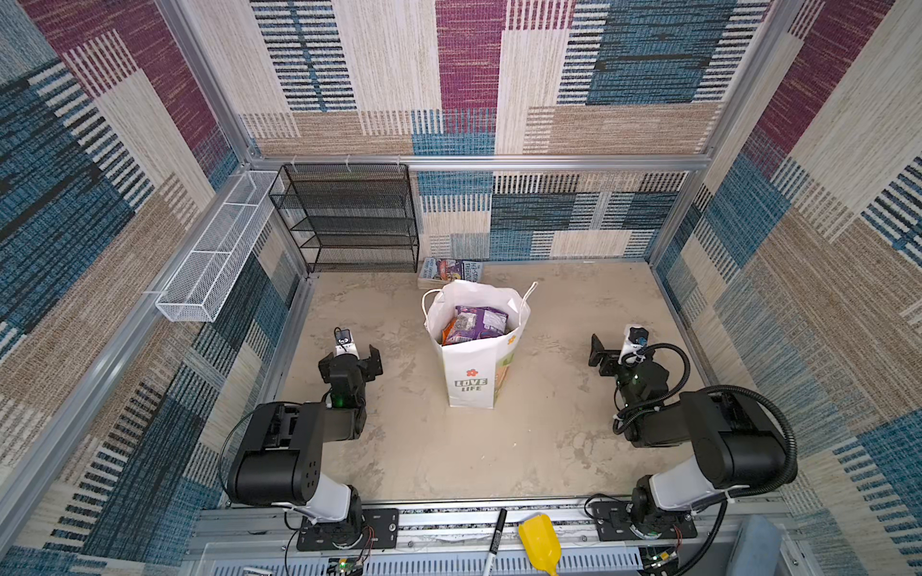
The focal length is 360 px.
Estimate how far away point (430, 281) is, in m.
1.151
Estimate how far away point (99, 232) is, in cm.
56.5
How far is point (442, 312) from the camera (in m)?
0.850
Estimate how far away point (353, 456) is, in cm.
84.7
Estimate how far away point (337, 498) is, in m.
0.616
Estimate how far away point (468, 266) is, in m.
1.207
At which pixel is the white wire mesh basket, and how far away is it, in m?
(195, 291), 0.709 m
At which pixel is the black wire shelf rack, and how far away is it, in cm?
(325, 205), 108.1 cm
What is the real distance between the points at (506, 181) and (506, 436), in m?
0.696
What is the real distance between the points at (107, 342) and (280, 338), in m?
0.542
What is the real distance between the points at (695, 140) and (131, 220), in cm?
126.5
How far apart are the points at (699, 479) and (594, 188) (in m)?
0.809
